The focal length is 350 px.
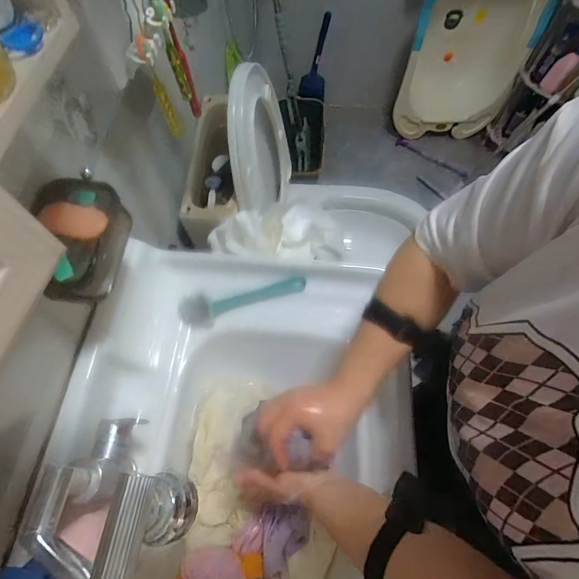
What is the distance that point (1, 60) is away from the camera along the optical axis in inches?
9.18

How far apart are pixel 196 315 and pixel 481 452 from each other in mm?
435

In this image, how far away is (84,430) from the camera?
1.558 feet

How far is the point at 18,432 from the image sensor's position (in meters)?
0.406

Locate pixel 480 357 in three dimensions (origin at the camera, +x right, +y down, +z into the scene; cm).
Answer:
(16.1, 5.8, 29.9)

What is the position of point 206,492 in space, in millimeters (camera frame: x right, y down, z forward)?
(-126, 306, 534)

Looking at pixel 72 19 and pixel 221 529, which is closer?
pixel 72 19

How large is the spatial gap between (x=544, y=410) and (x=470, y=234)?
0.149 m

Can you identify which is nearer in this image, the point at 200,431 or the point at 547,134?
the point at 547,134

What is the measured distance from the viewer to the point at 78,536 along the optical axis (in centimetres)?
37.6

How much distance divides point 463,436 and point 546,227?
0.186m

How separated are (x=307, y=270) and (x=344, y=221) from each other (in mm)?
626

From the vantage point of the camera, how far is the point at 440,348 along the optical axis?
48.2 centimetres

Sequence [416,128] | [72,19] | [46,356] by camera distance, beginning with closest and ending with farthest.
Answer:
1. [72,19]
2. [46,356]
3. [416,128]

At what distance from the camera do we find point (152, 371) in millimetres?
563

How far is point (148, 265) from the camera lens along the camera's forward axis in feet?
1.916

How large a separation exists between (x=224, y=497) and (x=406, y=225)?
0.968 meters

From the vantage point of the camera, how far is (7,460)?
386 mm

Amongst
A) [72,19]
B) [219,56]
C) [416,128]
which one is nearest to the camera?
[72,19]

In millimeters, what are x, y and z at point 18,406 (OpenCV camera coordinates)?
(-309, 133, 404)

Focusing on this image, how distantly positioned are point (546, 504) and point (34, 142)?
0.583 m

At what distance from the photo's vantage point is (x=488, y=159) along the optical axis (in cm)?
160.8

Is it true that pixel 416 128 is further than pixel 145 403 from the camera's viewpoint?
Yes
